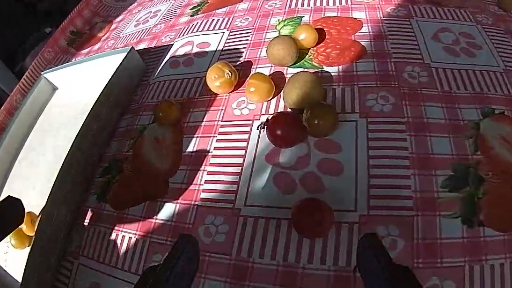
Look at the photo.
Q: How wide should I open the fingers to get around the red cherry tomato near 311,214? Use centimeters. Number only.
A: 2
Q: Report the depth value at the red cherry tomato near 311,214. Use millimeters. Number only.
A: 139
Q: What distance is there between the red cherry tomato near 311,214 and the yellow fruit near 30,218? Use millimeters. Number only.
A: 241
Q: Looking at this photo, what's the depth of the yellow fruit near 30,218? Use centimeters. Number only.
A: 18
